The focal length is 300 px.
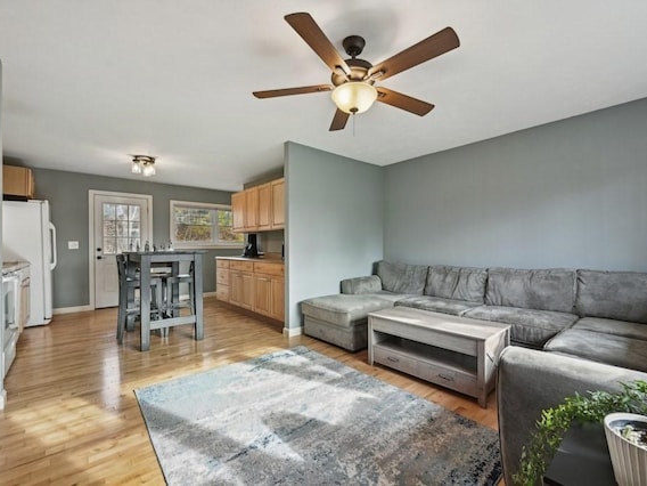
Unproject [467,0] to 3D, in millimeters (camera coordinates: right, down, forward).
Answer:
(779, -1302, 1596)

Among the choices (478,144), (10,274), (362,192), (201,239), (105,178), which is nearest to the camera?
(10,274)

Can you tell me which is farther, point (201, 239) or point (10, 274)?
point (201, 239)

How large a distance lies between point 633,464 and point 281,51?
2.46 m

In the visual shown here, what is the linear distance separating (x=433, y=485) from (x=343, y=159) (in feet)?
12.6

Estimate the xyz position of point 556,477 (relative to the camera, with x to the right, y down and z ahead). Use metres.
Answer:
(0.58, 0.58, 0.73)

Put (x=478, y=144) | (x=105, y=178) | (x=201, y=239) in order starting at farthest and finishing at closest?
(x=201, y=239), (x=105, y=178), (x=478, y=144)

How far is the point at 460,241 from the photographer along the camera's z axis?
4022 mm

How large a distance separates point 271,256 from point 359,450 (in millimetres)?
4170

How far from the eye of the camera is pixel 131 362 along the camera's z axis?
3.07 meters

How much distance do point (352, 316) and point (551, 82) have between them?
274 cm

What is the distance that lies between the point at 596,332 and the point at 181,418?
10.3 feet

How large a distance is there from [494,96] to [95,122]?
3978mm

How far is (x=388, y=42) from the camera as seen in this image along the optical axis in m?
1.94

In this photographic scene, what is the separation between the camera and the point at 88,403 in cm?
231

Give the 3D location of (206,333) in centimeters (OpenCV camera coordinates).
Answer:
(-150, 118, 400)

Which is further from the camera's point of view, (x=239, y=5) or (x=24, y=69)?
(x=24, y=69)

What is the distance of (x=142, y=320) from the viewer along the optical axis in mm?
3389

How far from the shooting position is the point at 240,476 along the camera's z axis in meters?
1.56

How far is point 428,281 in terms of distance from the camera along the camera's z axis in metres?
4.05

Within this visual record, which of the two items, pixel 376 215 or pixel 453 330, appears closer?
pixel 453 330

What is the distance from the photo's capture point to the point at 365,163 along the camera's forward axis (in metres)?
4.76

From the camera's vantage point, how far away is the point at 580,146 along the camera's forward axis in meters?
3.01
